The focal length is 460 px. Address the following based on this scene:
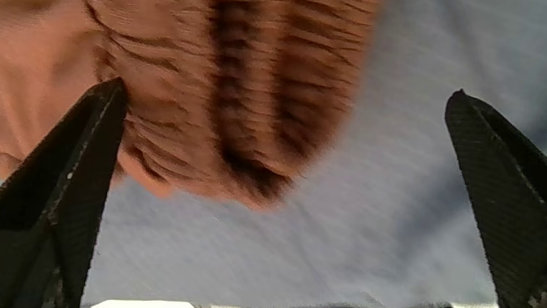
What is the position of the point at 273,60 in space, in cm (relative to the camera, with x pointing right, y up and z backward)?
(0.0, 2.5, -12.0)

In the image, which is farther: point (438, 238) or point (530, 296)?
point (438, 238)

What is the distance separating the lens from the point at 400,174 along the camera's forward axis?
0.165 metres

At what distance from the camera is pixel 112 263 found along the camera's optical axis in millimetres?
259

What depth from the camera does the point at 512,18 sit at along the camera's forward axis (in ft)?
0.400

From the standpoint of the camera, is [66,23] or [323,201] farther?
[323,201]

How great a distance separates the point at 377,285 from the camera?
0.202 meters

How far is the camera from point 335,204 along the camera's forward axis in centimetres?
18.3

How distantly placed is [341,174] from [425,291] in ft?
0.222

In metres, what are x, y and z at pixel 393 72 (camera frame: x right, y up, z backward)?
(0.036, 0.025, -0.142)

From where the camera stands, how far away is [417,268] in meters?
0.189

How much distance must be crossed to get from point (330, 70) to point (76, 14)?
0.246ft

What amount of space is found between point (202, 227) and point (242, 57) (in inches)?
4.52

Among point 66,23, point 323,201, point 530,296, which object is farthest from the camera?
point 323,201

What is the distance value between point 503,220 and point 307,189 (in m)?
0.092

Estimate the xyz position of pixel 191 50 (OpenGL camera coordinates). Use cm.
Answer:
(-2.2, 2.7, -11.8)

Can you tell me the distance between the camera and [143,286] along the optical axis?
0.270 metres

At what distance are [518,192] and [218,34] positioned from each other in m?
0.077

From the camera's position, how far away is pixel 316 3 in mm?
115

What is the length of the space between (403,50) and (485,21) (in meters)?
0.023

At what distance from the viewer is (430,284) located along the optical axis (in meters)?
0.196

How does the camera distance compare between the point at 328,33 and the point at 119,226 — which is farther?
the point at 119,226

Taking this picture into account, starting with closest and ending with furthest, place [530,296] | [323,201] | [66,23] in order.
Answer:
[530,296]
[66,23]
[323,201]
